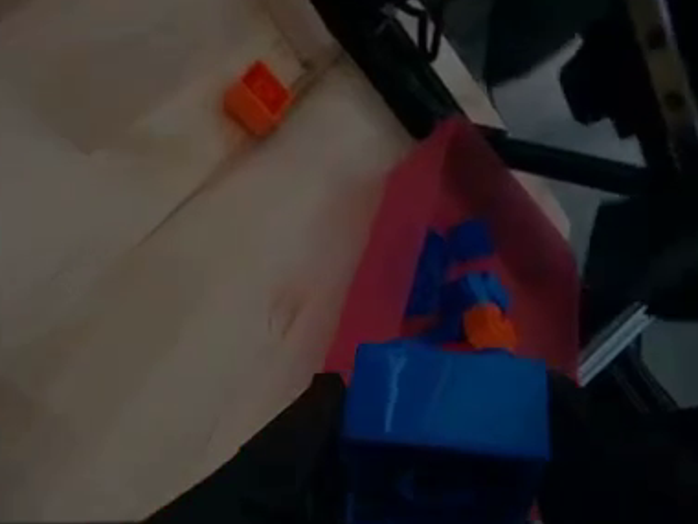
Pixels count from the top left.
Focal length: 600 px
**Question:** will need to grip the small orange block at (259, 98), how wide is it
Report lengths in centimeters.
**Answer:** 3.5cm

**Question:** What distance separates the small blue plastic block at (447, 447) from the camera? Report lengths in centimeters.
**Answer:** 8.8cm

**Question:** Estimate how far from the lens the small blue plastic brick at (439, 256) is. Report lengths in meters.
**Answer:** 0.454m

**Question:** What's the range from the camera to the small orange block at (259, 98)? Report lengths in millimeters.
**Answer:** 365mm

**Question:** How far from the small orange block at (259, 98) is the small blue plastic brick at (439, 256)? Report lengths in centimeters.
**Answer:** 17.4cm

